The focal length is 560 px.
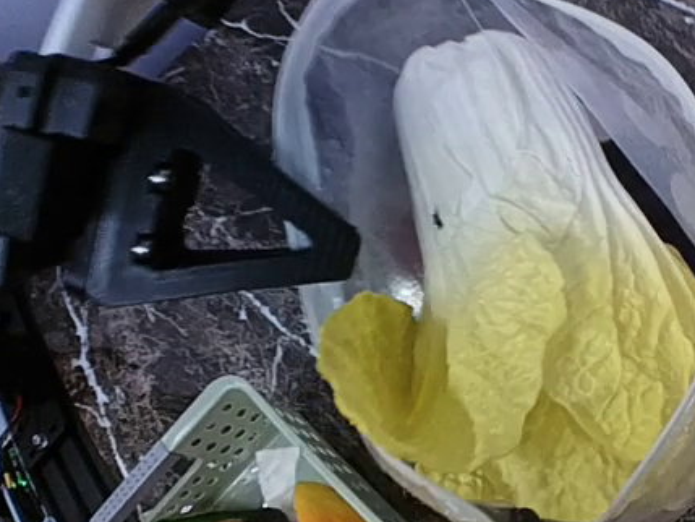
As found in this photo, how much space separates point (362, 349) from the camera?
15.5cm

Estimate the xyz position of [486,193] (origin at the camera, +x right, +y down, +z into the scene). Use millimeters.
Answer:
(45, -22, 177)

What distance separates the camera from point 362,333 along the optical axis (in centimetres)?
15.7

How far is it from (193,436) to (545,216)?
0.234 meters

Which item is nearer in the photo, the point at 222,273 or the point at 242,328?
the point at 222,273

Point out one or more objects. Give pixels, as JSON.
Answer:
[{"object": "zip-top bag", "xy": [355, 59]}]

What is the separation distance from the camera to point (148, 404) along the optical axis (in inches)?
16.18

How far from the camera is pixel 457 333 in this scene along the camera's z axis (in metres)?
0.157

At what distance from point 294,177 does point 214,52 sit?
44.9 cm

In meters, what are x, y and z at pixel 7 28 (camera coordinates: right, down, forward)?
(-0.354, -0.234, 0.464)

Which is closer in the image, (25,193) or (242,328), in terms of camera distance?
(25,193)

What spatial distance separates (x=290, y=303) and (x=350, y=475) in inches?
5.69

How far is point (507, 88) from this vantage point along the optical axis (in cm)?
18.4

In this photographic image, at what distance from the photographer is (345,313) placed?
0.514ft

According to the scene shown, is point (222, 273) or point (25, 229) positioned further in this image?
point (222, 273)

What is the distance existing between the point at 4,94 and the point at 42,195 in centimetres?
2.8

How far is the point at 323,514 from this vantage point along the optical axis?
249 mm

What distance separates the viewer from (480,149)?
0.182m
